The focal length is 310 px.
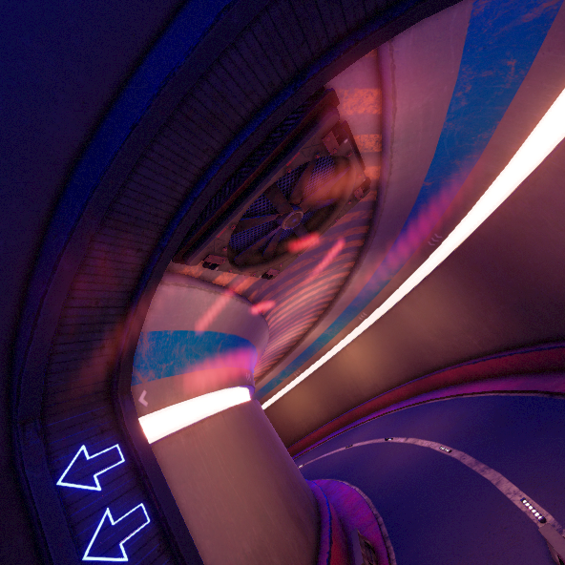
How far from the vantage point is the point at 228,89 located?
18.8 ft

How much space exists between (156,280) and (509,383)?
20.1 metres

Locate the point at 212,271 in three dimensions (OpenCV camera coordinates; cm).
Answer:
(-258, -40, 1118)

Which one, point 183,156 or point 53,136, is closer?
point 53,136

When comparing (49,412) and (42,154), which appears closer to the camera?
(42,154)

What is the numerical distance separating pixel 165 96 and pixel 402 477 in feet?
64.1

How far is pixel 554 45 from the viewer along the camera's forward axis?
258 inches

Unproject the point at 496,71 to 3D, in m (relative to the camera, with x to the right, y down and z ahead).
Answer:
(5.38, -5.32, 7.67)

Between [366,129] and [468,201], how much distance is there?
6.88 meters

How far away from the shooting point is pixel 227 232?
8274mm

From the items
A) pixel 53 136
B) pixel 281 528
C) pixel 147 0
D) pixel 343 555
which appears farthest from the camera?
pixel 343 555

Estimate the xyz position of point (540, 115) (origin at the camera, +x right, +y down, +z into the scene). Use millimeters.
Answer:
(6995, -4541, 8288)

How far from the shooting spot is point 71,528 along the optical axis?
5.51 metres

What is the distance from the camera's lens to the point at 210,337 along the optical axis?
40.6ft

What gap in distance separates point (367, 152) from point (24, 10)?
9638 mm

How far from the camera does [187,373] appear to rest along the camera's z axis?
1098 centimetres

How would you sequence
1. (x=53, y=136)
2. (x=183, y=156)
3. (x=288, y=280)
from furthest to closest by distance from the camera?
(x=288, y=280) > (x=183, y=156) > (x=53, y=136)

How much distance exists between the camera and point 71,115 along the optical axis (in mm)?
4978

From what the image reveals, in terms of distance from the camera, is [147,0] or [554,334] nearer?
[147,0]

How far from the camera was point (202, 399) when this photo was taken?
12280mm

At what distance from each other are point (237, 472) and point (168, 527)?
14.0 feet

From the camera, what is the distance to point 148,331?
29.7ft

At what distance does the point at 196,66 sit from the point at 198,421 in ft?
34.6
